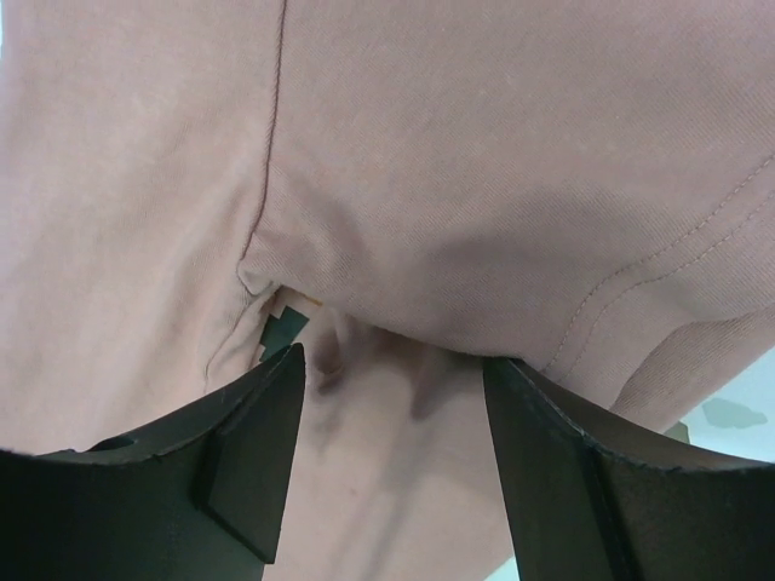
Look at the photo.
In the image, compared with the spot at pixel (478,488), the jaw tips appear higher.
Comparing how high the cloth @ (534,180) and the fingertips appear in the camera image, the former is higher.
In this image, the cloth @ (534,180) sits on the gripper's right.
